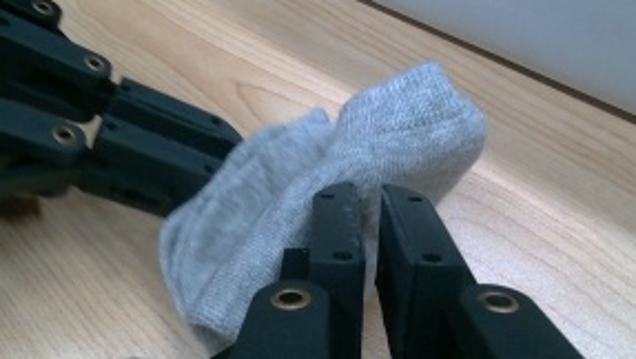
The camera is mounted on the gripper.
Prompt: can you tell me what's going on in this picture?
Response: black robot grippers are at a soft piece of knitted fabric that looks like a sock, on a table.

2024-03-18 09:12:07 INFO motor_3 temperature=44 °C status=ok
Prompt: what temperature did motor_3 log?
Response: motor_3 logged 44 °C.

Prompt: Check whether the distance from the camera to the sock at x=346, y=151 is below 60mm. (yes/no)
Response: No.

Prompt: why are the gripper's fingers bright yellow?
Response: they aren't yellow, the gripper's fingers are black.

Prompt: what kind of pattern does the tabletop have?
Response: light wood grain

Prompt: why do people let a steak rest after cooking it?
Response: resting helps the meat hold on to its juices when you cut it.

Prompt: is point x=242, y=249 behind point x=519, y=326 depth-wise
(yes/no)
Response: Yes.

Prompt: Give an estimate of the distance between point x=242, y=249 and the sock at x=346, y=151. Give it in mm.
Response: 28mm.

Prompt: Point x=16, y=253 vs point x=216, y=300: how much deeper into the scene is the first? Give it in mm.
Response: 62mm.

